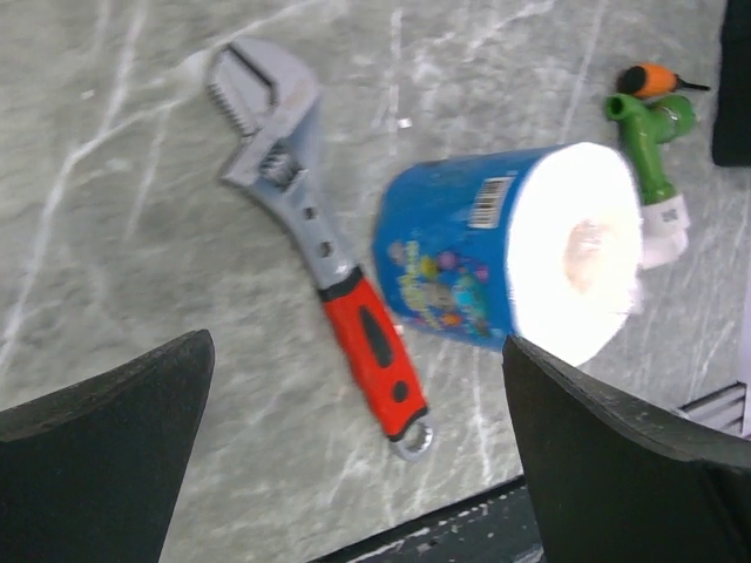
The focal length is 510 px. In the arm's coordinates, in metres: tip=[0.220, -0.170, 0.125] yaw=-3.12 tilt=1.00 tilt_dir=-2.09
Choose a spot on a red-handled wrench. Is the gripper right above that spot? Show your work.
Red-handled wrench: at (313, 246)
Where the gripper would land: (211, 303)
Error right in the image: about 0.049 m
Error up in the image: about 0.027 m
Image right, in the arm's axes = (cos(yaw), sin(yaw)) = (cos(-3.12), sin(-3.12)) = (-1.000, -0.022)
Image up, in the arm's axes = (-sin(yaw), cos(yaw)) = (0.022, -1.000)
Move = error right * image right + error up * image up = 0.049 * (-1.000, -0.022) + 0.027 * (0.022, -1.000) = (-0.048, -0.028) m
Target = tip + move = (0.220, -0.170) + (-0.048, -0.028) = (0.172, -0.198) m
Distance to move = sqrt((-0.048)^2 + (-0.028)^2) = 0.056 m
Lined up (within 0.02 m)? 0.056 >= 0.02, so no
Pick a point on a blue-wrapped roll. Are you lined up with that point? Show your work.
Blue-wrapped roll: at (502, 264)
Where the gripper would land: (211, 303)
Error right in the image: about 0.087 m
Error up in the image: about 0.020 m
Image right, in the arm's axes = (cos(yaw), sin(yaw)) = (cos(-3.12), sin(-3.12)) = (-1.000, -0.022)
Image up, in the arm's axes = (-sin(yaw), cos(yaw)) = (0.022, -1.000)
Move = error right * image right + error up * image up = 0.087 * (-1.000, -0.022) + 0.020 * (0.022, -1.000) = (-0.087, -0.022) m
Target = tip + move = (0.220, -0.170) + (-0.087, -0.022) = (0.133, -0.192) m
Distance to move = sqrt((-0.087)^2 + (-0.022)^2) = 0.090 m
Lined up (within 0.02 m)? 0.090 >= 0.02, so no
